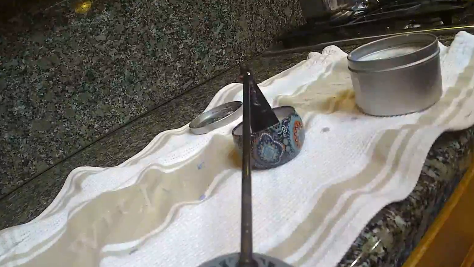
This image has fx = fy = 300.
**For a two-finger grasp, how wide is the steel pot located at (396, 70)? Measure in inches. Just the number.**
2.9

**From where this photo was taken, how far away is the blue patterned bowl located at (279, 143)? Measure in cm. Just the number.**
23.4

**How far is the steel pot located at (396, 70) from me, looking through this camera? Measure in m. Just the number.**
0.231

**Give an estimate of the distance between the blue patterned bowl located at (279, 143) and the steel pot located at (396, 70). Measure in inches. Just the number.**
4.4

